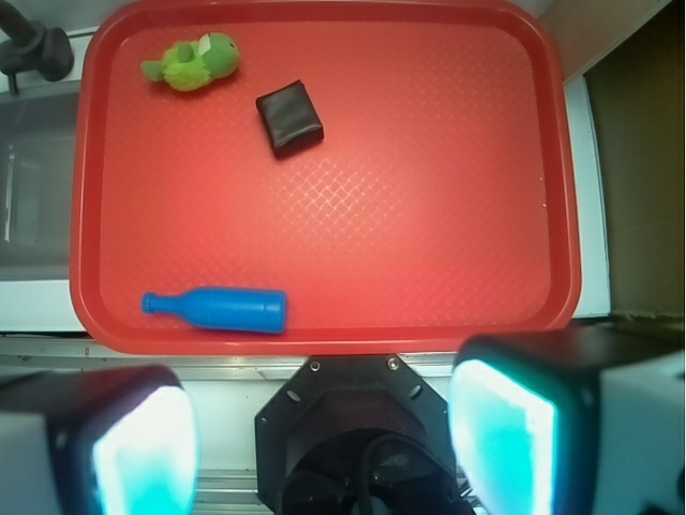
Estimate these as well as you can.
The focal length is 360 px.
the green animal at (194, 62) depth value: 28.9 cm
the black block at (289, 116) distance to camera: 29.0 cm
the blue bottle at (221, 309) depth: 27.4 cm
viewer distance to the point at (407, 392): 28.7 cm
